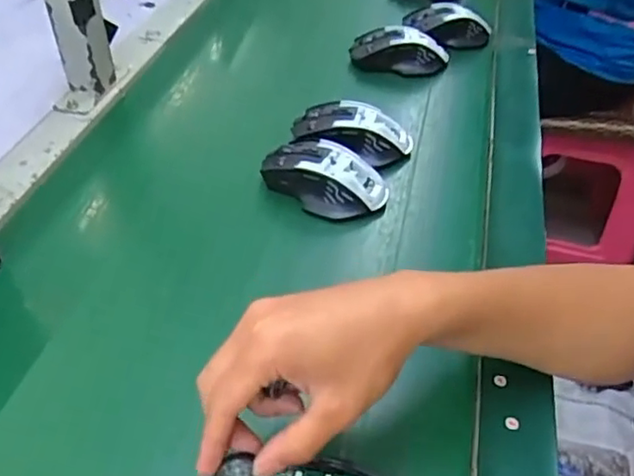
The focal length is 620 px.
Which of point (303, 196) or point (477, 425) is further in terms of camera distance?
point (303, 196)

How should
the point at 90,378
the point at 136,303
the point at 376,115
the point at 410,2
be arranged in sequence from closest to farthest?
the point at 90,378 → the point at 136,303 → the point at 376,115 → the point at 410,2

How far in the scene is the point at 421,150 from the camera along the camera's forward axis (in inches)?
24.58

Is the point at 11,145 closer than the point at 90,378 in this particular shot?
No

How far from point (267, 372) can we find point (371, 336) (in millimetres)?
55

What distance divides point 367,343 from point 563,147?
95.2 cm

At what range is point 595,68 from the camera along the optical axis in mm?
1074

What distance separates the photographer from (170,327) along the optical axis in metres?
0.510

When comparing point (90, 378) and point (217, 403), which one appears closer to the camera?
point (217, 403)

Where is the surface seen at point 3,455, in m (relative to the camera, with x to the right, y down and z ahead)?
(-0.207, 0.143, 0.421)

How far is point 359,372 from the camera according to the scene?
31.5 cm

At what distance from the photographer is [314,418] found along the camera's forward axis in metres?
0.316

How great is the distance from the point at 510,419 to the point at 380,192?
0.227m

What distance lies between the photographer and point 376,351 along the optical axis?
1.040 ft

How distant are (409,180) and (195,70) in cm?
37.8

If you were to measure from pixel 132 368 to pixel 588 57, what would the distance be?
94.9cm

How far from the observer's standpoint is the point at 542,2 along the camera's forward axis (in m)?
1.027

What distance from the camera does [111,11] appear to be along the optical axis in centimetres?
85.5

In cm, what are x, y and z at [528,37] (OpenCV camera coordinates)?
(27.3, -25.8, 79.0)

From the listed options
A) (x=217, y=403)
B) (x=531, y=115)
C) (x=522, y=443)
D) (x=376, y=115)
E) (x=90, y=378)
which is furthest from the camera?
(x=531, y=115)

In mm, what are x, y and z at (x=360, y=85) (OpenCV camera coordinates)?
(51, -175, 712)

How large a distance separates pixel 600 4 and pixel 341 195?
73.7cm

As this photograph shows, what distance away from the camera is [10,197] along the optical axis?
56.3 cm
